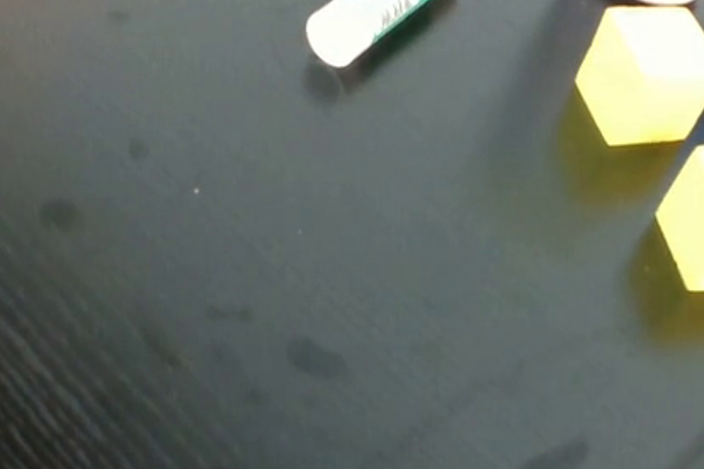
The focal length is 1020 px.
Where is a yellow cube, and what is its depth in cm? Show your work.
Position in the image: (652, 70)
Edge pixels: (651, 7), (651, 141)
Span in pixels = 141 - 7 = 134 px
Physical span: about 5.0 cm
Distance from the camera = focal length * physical span / span in pixels = 1020 * 5.0 / 134 = 38.1 cm
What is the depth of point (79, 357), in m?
0.273
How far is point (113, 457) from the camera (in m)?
0.259
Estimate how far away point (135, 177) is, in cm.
31.5
